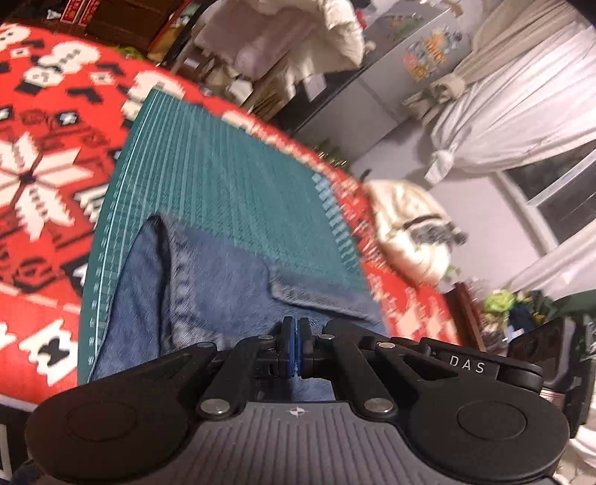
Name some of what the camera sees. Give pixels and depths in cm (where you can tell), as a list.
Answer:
- green mat (231, 168): 26.0 cm
- red patterned cloth (40, 149)

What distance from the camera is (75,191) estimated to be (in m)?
0.132

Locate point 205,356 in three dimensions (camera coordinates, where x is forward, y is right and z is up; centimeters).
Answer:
(8.1, -2.9, -3.0)

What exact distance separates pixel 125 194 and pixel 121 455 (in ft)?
0.560

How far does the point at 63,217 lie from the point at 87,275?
4.2cm

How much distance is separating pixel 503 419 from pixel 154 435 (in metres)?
0.076

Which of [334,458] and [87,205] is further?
[87,205]

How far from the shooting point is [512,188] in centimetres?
106.7

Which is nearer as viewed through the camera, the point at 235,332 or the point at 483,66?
the point at 235,332

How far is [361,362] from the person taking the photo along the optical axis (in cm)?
8.0

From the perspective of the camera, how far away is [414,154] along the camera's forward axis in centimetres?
157.9

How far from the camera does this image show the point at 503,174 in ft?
3.721

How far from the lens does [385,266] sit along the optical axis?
0.409m

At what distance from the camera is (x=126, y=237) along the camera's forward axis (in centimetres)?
14.7

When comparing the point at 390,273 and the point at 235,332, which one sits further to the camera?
the point at 390,273

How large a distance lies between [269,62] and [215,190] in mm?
799

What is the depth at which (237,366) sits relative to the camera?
7.7cm

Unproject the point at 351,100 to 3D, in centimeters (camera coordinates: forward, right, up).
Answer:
(144.8, 32.3, 96.0)
